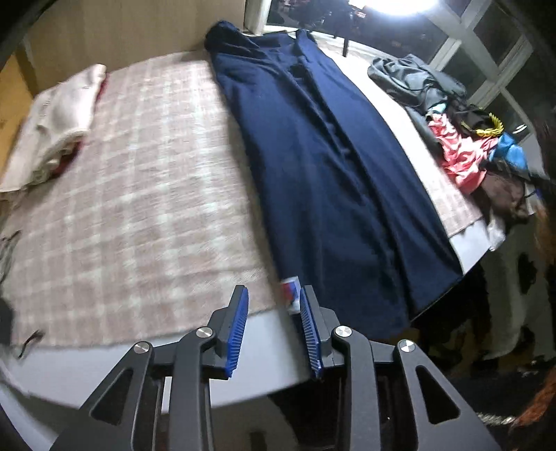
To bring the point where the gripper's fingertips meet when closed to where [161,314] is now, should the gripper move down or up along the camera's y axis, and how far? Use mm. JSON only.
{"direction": "down", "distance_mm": 39}

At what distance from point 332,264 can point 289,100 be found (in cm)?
23.8

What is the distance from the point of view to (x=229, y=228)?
211 millimetres

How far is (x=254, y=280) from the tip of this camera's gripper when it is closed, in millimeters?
73

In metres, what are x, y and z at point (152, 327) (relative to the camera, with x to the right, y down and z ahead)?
(-0.115, 0.086, 0.163)

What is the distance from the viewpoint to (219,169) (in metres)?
0.230

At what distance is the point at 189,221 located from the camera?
0.204m

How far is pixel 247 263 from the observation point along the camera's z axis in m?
0.204

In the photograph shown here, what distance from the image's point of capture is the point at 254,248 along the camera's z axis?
0.210m

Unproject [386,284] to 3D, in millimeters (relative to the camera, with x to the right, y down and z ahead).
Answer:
(125, 55, 214)

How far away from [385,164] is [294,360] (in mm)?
285

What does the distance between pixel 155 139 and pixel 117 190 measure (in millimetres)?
85

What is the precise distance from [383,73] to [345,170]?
403 millimetres

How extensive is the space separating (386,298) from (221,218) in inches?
7.85

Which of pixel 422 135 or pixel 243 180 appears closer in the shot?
pixel 243 180

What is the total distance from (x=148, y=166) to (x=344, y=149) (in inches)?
9.90

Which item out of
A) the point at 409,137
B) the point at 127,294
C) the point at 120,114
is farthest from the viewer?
the point at 409,137

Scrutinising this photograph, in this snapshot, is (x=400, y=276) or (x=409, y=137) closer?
(x=400, y=276)

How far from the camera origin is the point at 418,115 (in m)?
0.358

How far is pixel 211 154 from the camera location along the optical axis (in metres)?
0.235

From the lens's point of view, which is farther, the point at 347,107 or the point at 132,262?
the point at 347,107

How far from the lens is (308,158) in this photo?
24.1cm

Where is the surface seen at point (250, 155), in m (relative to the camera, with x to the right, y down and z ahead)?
(-0.029, -0.092, 0.233)

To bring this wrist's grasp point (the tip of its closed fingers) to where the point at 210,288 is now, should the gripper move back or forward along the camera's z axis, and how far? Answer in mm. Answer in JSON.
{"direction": "forward", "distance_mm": 58}

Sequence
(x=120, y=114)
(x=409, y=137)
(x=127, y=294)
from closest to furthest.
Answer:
1. (x=127, y=294)
2. (x=120, y=114)
3. (x=409, y=137)

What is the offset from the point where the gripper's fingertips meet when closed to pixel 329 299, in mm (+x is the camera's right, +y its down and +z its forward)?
(53, 28, 68)

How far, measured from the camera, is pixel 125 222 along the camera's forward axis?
18.7 centimetres
